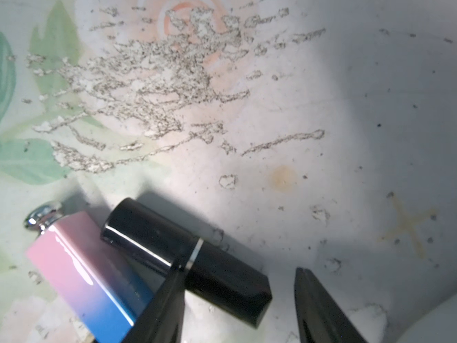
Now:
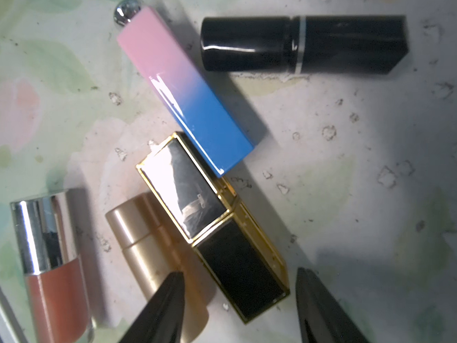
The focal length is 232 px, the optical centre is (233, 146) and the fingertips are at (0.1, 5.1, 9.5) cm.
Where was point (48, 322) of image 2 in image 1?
out of view
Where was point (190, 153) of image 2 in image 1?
out of view
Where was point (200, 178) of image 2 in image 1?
out of view
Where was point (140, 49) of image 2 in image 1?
[48, 265]
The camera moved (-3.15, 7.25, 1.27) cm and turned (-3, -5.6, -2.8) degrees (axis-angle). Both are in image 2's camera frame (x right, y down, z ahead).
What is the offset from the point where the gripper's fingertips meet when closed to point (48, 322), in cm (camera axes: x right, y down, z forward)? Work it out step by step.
Same point in image 1: out of view, so can't triangulate
Depth by eye: about 10.7 cm
Right of the camera: about -8.6 cm
Down from the camera: about 7.5 cm
Offset = (right, down, depth) - fingertips = (-8.6, 7.5, 10.7) - (0.1, 5.1, 9.5) = (-8.7, 2.4, 1.2) cm
Between the fingers? no
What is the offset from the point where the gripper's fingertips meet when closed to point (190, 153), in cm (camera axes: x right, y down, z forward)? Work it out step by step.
Same point in image 1: out of view, so can't triangulate
Depth by eye: about 9.2 cm
Right of the camera = (x - centre x) * depth / focal length = (190 - 233) * 9.2 / 232 = -1.7 cm
Down from the camera = (y - centre y) * depth / focal length = (153 - 146) * 9.2 / 232 = 0.3 cm
Offset = (right, down, depth) - fingertips = (-1.7, 0.3, 9.2) - (0.1, 5.1, 9.5) = (-1.8, -4.8, -0.3) cm
Between the fingers? no
